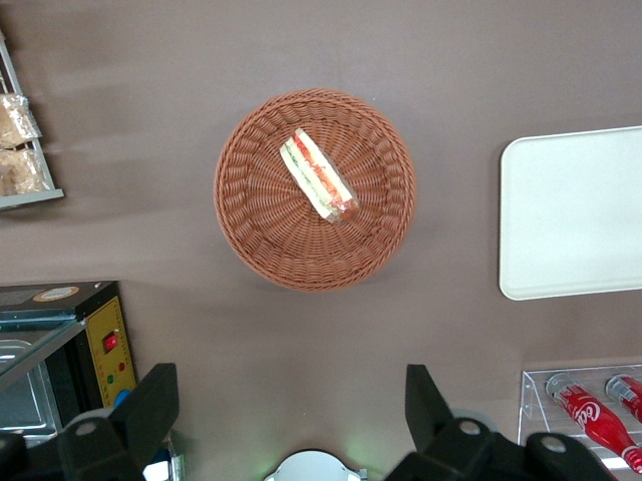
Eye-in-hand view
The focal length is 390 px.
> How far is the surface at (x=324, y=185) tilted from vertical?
Roughly 50 deg
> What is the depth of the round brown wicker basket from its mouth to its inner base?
Roughly 1.9 in
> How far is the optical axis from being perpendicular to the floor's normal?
Roughly 76 deg
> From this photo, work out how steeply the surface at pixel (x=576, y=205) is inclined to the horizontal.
Roughly 0 deg
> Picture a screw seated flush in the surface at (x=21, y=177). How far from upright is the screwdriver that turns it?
Roughly 17 deg
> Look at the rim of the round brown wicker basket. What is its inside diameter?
Roughly 10.8 in
